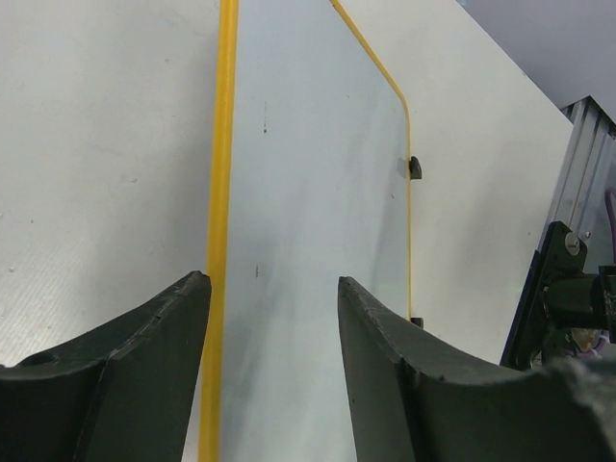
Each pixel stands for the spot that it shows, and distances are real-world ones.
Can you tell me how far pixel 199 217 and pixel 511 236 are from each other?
14.83 inches

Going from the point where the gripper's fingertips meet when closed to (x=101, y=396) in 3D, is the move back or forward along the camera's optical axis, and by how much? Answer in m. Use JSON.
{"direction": "back", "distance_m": 0.085}

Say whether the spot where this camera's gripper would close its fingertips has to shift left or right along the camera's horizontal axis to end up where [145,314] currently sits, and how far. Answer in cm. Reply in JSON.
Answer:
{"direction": "left", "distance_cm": 2.7}

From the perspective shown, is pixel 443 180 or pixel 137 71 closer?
pixel 137 71

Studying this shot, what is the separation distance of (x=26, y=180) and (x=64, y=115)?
56mm

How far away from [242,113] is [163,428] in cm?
13.0

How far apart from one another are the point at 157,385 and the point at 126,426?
1.7 centimetres

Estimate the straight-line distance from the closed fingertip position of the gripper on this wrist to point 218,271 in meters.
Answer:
0.025

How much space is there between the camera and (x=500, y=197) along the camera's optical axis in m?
0.512

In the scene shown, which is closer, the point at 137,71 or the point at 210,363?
the point at 210,363

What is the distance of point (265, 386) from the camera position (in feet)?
0.602

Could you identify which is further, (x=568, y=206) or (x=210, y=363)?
(x=568, y=206)

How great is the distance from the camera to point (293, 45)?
0.228 meters

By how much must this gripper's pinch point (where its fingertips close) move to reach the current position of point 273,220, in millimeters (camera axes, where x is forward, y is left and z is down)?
(49, 3, -23)

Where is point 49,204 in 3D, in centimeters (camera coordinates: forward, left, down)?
(28.6, 18.5, -1.9)

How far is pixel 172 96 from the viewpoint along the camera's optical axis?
1.111ft

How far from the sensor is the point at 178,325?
4.21 inches

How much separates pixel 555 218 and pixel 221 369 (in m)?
0.540

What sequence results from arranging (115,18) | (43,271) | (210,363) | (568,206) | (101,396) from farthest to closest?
(568,206), (115,18), (43,271), (210,363), (101,396)

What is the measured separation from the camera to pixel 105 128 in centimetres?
31.0

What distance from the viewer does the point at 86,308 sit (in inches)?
11.36

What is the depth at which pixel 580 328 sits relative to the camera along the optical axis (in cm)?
53.8

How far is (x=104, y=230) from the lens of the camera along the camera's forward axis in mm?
301

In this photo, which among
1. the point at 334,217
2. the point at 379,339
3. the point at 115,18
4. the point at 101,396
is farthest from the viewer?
the point at 115,18

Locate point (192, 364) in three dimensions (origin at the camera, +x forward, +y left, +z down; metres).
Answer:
(0.123, 0.035, 0.040)

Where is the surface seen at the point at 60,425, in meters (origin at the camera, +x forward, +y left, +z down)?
(0.054, 0.033, 0.026)

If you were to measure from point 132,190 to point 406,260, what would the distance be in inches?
9.56
